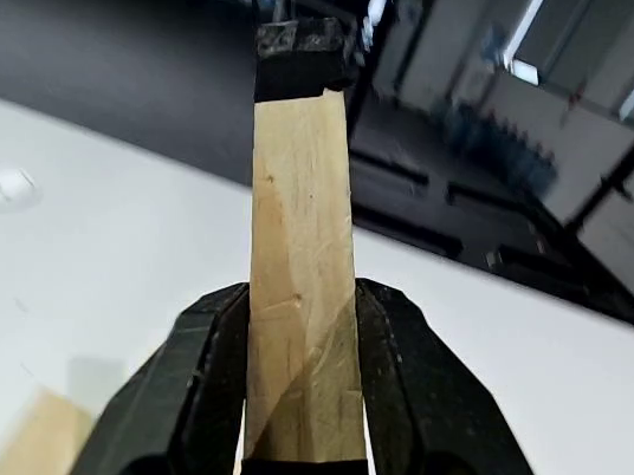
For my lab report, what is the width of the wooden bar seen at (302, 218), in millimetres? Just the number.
27
